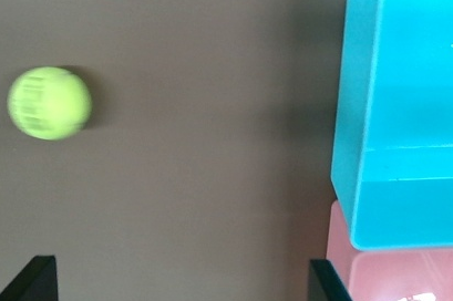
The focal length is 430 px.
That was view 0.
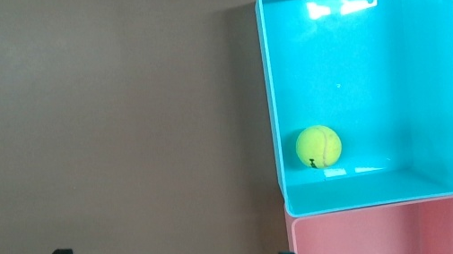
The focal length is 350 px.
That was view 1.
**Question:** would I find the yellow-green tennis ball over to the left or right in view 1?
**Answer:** right

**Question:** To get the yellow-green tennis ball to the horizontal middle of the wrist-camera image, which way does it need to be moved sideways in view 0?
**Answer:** right

